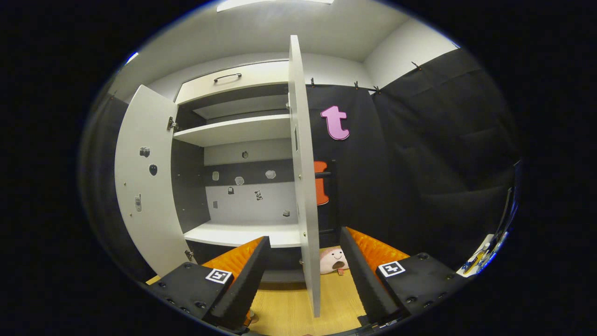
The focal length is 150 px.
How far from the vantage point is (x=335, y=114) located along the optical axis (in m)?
0.923

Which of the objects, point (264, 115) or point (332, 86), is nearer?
point (264, 115)

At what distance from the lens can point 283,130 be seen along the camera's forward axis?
585mm

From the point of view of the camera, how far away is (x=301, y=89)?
18.4 cm

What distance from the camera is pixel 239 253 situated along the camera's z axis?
104 mm

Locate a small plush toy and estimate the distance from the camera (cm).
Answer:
(333, 261), 68.9 cm

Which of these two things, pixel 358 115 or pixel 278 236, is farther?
pixel 358 115

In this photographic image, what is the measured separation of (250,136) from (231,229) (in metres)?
0.487

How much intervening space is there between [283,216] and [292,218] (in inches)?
1.84

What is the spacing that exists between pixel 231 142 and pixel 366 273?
2.513 ft

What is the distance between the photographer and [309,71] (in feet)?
4.076

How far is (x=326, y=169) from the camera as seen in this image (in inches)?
36.18

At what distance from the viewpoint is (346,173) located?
926 mm

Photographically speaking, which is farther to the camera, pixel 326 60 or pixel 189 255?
pixel 326 60

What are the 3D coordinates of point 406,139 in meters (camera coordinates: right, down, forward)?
(0.697, -0.238, 0.769)

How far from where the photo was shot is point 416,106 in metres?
0.613

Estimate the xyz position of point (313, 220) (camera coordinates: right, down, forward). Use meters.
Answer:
(0.018, 0.069, 0.176)

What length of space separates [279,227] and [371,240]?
586mm
